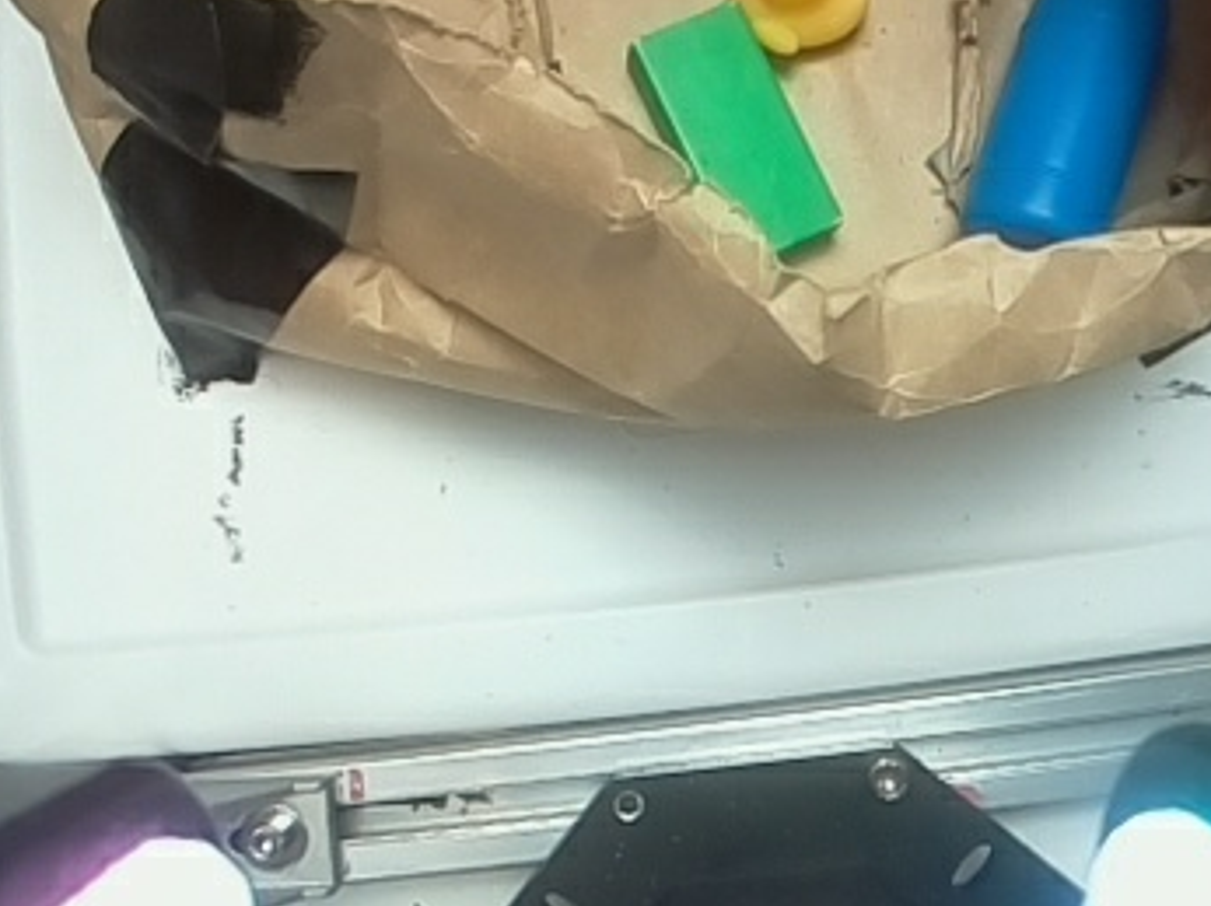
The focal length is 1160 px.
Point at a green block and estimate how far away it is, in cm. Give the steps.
Position in the image: (708, 85)
Edges: (680, 27), (791, 249)
Size in pixels = sqrt((791 - 680)^2 + (249 - 27)^2) = 248 px
Real size ≈ 6.0 cm
Distance from the camera = focal length * real size / size in pixels = 1160 * 6.0 / 248 = 28.1 cm
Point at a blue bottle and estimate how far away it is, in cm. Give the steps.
Position in the image: (1090, 57)
Edges: (1027, 23), (1160, 66)
Size in pixels = sqrt((1160 - 1027)^2 + (66 - 23)^2) = 140 px
Real size ≈ 3.2 cm
Distance from the camera = focal length * real size / size in pixels = 1160 * 3.2 / 140 = 26.5 cm
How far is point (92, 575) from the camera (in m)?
0.284
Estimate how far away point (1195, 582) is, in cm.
27.5
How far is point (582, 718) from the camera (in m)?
0.280
